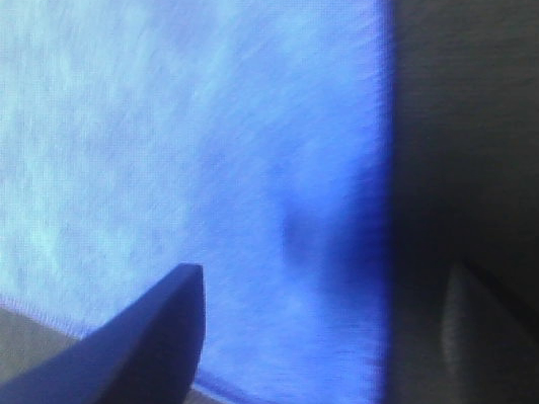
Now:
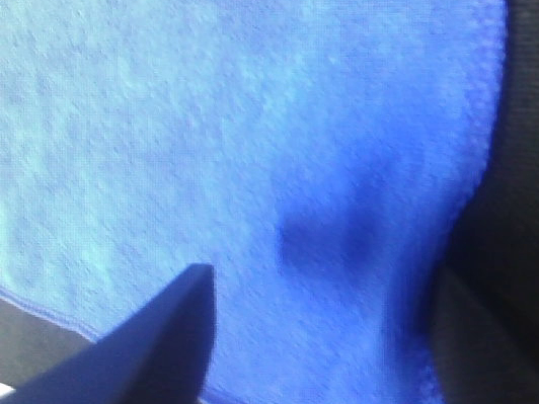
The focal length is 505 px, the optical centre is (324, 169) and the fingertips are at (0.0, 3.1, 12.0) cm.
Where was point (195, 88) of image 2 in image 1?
[127, 81]
